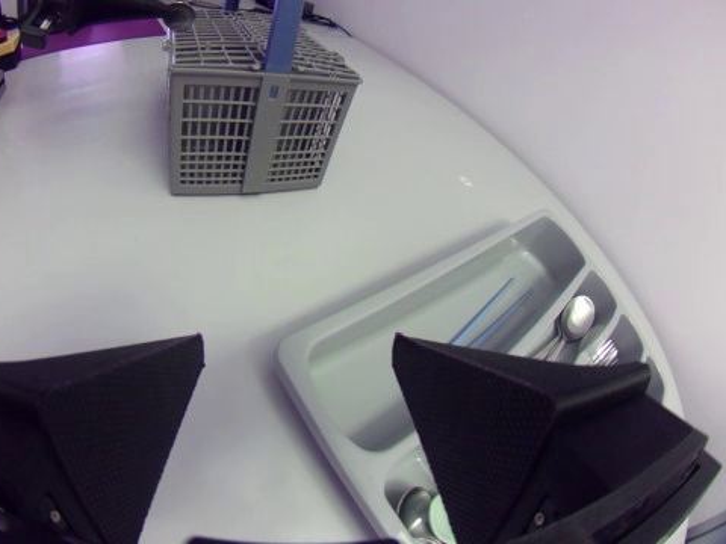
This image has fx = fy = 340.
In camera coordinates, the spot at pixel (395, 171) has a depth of 40cm.
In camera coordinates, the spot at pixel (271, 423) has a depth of 18cm.
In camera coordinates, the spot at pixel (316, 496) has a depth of 16cm.
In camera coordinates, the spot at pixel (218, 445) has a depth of 16cm.
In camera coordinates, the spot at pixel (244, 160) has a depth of 25cm.
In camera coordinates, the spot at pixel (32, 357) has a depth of 13cm.
